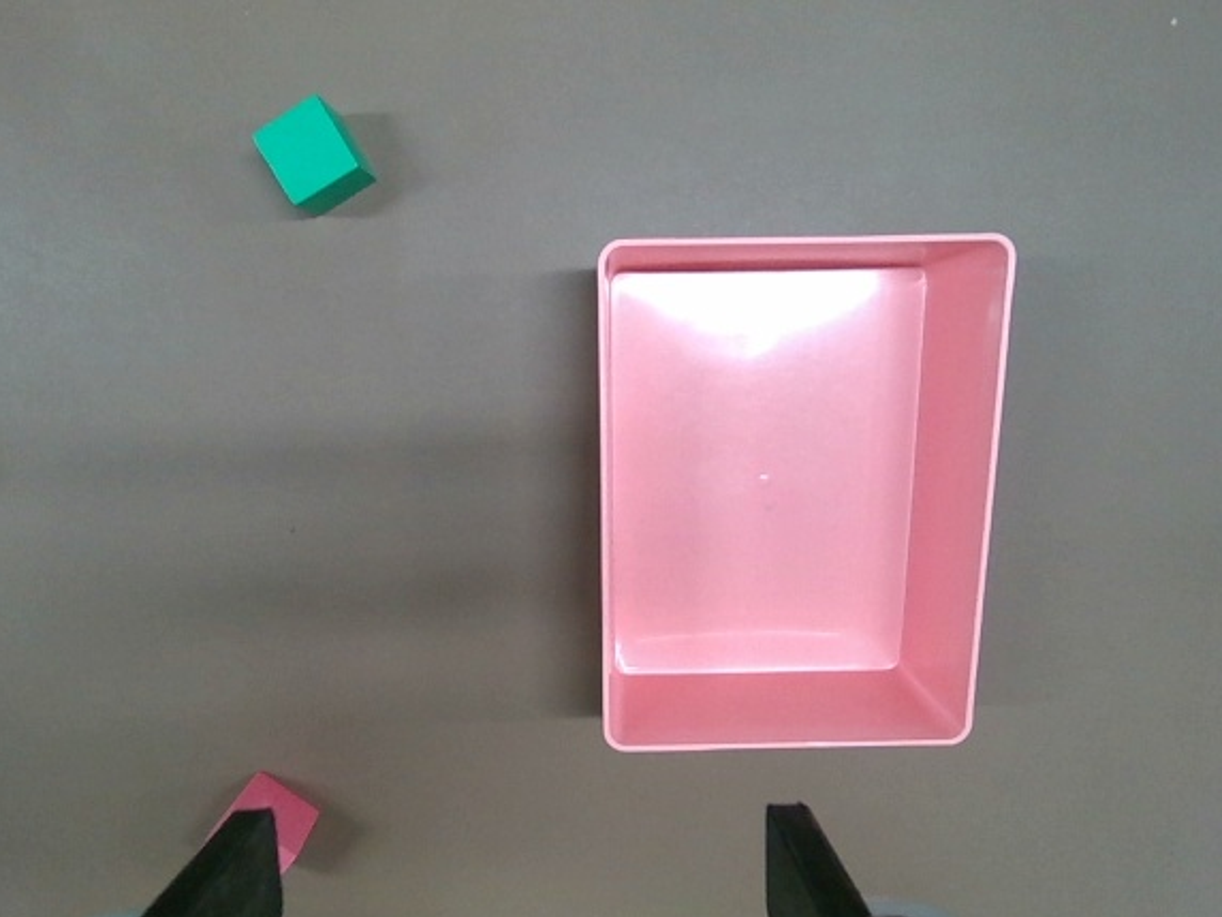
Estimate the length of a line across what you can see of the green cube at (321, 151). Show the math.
True span ≈ 5.2 cm
Endpoints: (278, 178), (349, 134)
Span in the image = √((349 − 278)² + (178 − 134)²) = 84 px
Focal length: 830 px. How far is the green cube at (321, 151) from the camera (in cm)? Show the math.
Distance = focal length × true span / span in the image = 830 × 5.2 / 84 = 51.4 cm
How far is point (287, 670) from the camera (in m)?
0.641
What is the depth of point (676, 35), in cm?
53.7
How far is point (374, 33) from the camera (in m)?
0.538
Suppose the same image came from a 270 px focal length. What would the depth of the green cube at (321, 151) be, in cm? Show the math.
Distance = focal length × true span / span in the image = 270 × 5.2 / 84 = 16.7 cm
